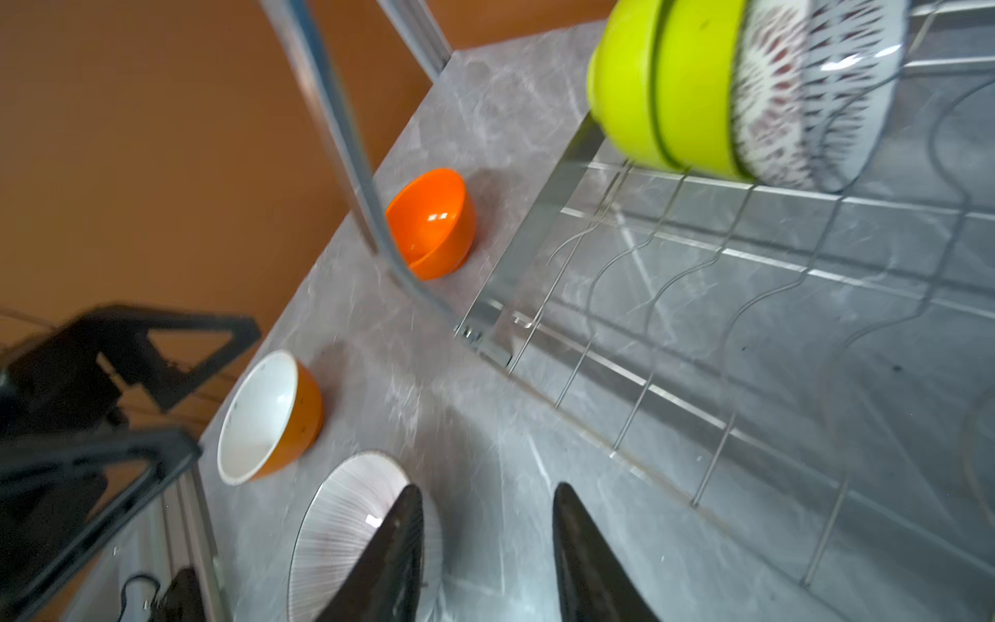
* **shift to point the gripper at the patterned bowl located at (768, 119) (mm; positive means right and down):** 125, -87
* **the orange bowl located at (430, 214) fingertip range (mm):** 321
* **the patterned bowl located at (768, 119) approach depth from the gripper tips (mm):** 113
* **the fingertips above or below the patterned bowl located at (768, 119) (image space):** below
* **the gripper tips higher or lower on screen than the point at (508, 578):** higher
